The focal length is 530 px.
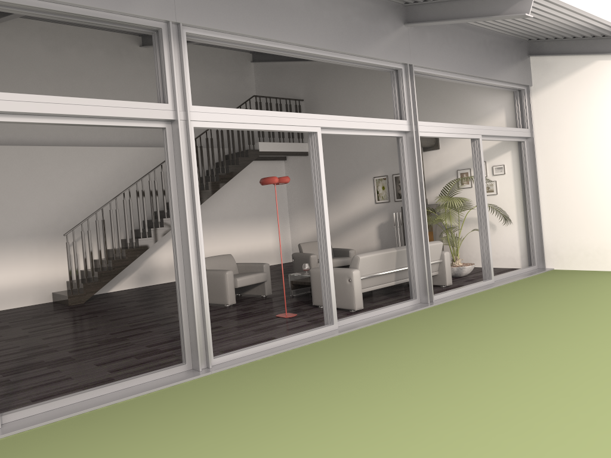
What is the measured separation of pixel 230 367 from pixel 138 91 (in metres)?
9.52

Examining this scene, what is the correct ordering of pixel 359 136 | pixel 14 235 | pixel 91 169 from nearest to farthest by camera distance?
pixel 14 235 < pixel 91 169 < pixel 359 136

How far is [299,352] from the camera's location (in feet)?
16.4

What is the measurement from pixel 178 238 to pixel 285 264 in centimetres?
888

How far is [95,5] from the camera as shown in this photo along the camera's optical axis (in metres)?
4.17

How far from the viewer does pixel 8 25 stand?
35.5 feet

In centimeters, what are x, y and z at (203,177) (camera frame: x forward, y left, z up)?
(1129, 217, 67)

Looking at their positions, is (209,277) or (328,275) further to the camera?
(209,277)

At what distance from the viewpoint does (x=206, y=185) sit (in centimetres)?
1142

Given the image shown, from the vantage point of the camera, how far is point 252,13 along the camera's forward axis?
5155mm

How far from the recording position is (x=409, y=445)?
2896 mm

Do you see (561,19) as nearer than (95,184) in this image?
Yes

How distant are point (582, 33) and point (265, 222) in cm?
820

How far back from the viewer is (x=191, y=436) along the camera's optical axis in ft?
10.8

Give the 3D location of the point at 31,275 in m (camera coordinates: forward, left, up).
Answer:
(9.92, 5.15, -1.26)

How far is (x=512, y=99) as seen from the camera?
9104 mm

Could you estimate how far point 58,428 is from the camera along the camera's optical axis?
360 cm

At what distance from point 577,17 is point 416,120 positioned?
2.38 m

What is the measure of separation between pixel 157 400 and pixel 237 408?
0.72 m

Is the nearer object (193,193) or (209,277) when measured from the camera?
(193,193)

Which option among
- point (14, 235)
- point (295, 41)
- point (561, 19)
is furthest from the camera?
point (14, 235)

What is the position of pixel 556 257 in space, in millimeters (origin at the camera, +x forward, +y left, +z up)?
(8700, -4128, -813)

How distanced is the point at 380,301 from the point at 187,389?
364 cm
